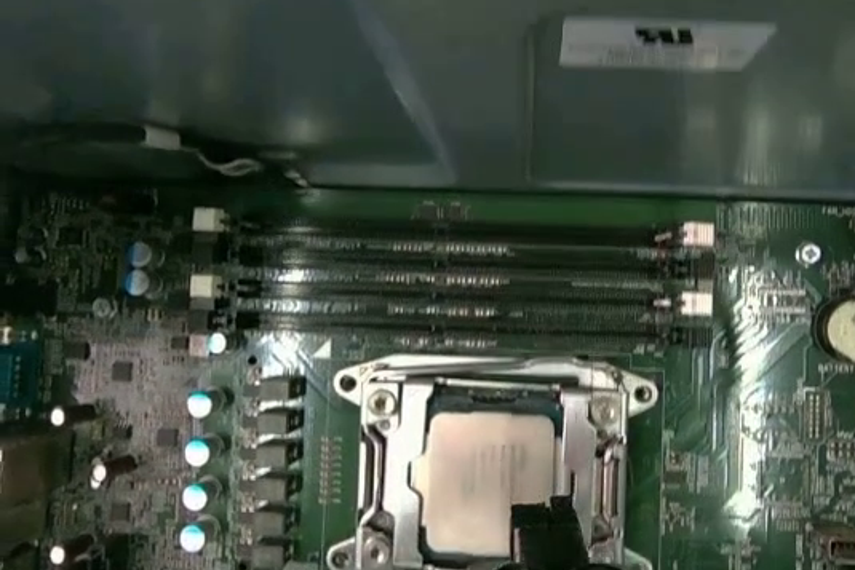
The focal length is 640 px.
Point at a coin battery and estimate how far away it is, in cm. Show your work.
Pixel: (852, 324)
Endpoints: (851, 292), (851, 361)
Size in the image = 361 - 292 = 69 px
Physical size ≈ 2.1 cm
Distance = focal length * physical size / size in the image = 640 * 2.1 / 69 = 19.5 cm
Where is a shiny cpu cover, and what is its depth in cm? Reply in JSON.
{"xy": [488, 476], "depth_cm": 19.4}
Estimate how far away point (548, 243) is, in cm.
20.3
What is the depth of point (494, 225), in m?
0.20
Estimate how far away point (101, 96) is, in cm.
13.3
